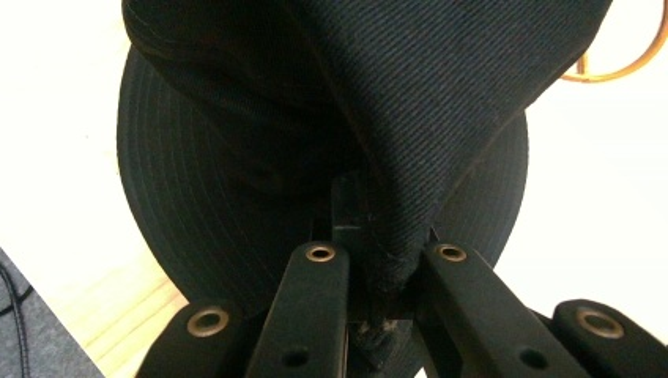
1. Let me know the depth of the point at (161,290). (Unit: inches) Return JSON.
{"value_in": 8.4}
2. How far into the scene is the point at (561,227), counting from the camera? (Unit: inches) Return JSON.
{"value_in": 9.4}
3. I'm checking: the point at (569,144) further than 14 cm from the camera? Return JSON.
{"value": true}
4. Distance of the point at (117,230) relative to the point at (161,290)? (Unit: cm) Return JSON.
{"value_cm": 4.7}
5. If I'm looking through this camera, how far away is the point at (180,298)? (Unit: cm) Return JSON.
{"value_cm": 21.3}
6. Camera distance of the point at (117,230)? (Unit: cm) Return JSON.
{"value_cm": 21.5}
